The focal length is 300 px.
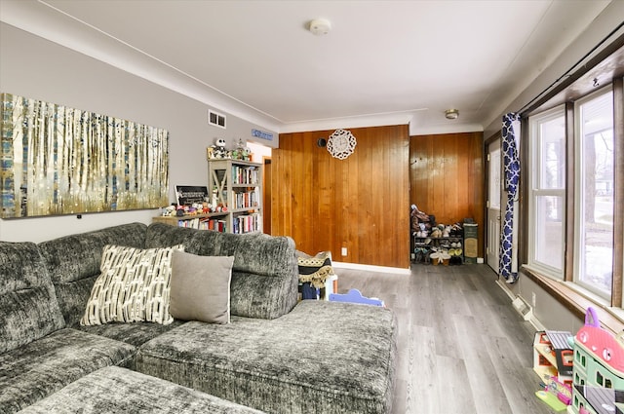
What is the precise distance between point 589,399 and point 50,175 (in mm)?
3403

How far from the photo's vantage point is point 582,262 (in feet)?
8.05

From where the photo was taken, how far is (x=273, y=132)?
5262 mm

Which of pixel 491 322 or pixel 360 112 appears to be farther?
pixel 360 112

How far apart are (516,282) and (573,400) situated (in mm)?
2035

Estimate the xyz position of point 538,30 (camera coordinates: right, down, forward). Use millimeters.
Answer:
(1672, -1301, 2180)

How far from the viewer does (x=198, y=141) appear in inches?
136

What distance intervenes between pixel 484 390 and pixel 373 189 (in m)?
3.31

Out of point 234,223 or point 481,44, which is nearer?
point 481,44

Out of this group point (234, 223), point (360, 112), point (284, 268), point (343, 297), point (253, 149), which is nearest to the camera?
point (284, 268)

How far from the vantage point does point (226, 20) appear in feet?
6.75

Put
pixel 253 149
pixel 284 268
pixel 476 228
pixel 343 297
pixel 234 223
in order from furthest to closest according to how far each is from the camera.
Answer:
1. pixel 253 149
2. pixel 476 228
3. pixel 234 223
4. pixel 343 297
5. pixel 284 268

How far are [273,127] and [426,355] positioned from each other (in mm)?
4169

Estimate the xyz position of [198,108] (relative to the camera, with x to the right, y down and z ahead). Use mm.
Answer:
(-1329, -1152, 3459)

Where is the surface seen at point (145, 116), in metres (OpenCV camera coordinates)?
(-1.57, -0.85, 2.79)

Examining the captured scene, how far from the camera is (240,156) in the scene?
12.6 feet

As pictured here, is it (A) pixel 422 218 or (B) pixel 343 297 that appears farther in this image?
(A) pixel 422 218

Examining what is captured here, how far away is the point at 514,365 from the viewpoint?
7.00ft

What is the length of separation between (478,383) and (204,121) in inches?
143

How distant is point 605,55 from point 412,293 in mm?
2869

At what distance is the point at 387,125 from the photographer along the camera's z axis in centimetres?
475

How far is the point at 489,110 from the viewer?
4.46m

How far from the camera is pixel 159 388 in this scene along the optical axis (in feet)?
3.92
